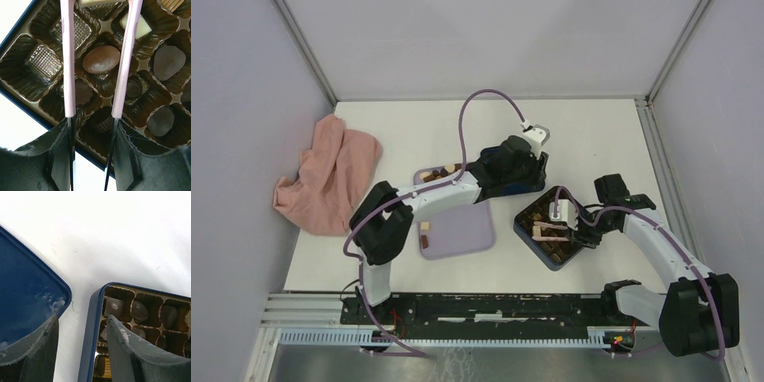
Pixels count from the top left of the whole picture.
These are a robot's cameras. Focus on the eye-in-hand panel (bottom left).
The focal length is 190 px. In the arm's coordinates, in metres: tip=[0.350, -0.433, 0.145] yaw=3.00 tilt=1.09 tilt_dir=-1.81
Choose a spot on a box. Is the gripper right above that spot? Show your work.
Box: at (95, 321)
Going straight down, the gripper lands at: (67, 325)
Gap right in the image ≈ 0.030 m
Gap up in the image ≈ 0.003 m
Image right, in the arm's axes = (cos(yaw), sin(yaw)) = (cos(3.00), sin(3.00)) = (-0.990, 0.141)
Image up, in the arm's axes = (-sin(yaw), cos(yaw)) = (-0.141, -0.990)
Move = gap right * image right + gap up * image up = 0.030 * (-0.990, 0.141) + 0.003 * (-0.141, -0.990) = (-0.030, 0.001) m
Target = tip + move = (0.350, -0.433) + (-0.030, 0.001) = (0.320, -0.432) m
Distance to move = sqrt((-0.030)^2 + 0.001^2) = 0.030 m
Lined up (within 0.02 m)? 0.030 >= 0.02, so no
